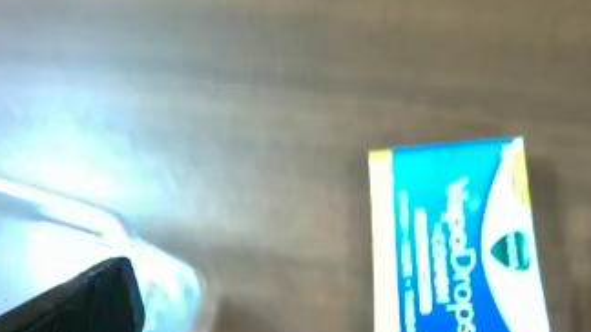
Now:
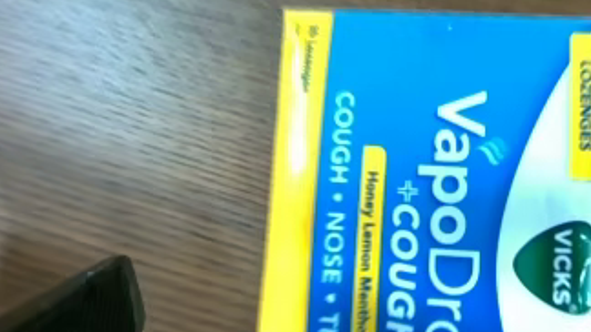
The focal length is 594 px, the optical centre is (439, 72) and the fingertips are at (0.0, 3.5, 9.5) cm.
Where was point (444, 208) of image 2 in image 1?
[455, 234]
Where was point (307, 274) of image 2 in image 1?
[395, 275]
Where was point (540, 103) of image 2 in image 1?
[492, 178]
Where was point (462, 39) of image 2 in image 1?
[451, 154]
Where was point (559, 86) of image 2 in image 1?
[499, 170]
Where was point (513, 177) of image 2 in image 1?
[484, 214]
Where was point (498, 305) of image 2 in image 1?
[485, 273]
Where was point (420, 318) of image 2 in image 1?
[451, 286]
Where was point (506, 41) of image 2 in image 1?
[472, 153]
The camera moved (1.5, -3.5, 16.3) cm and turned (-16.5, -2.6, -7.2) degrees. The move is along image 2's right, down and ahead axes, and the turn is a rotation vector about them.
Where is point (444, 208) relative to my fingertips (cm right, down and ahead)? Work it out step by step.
Match in image 1: (455, 234)
Lens distortion: small
Without the rotation = (455, 234) rotated by (16.5, 2.6, 7.2) degrees = (472, 62)
Disparity in y = 62 - 208 = -146 px
Pixels from centre = 62 - 72 = -10 px
Depth = (focal length * move down - pixels from centre * move ahead) / disparity = (594 * (-3.5) - (-10) * 16.3) / (-146) = (-2079 - (-163)) / (-146) = -1916 / (-146) = 13.1 cm
Right of the camera = (x - centre x) * depth / focal length = (444 - 439) * 13.1 / 594 = 0.1 cm
Down from the camera = (y - centre y) * depth / focal length = (208 - 72) * 13.1 / 594 = 3.0 cm
Offset = (right, down, depth) - fingertips = (0.1, 3.0, 13.1) - (0.0, 3.5, 9.5) = (0.1, -0.5, 3.6) cm
Between the fingers? no
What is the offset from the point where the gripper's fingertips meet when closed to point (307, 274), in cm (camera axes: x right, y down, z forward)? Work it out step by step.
Match in image 1: (395, 275)
Lens distortion: small
Without the rotation = (395, 275) rotated by (16.5, 2.6, 7.2) degrees = (410, 92)
Disparity in y = 92 - 274 = -182 px
Pixels from centre = 92 - 72 = 20 px
Depth = (focal length * move down - pixels from centre * move ahead) / disparity = (594 * (-3.5) - 20 * 16.3) / (-182) = (-2079 - 326) / (-182) = -2405 / (-182) = 13.2 cm
Right of the camera = (x - centre x) * depth / focal length = (307 - 439) * 13.2 / 594 = -2.9 cm
Down from the camera = (y - centre y) * depth / focal length = (274 - 72) * 13.2 / 594 = 4.5 cm
Offset = (right, down, depth) - fingertips = (-2.9, 4.5, 13.2) - (0.0, 3.5, 9.5) = (-2.9, 1.0, 3.7) cm
Between the fingers? no
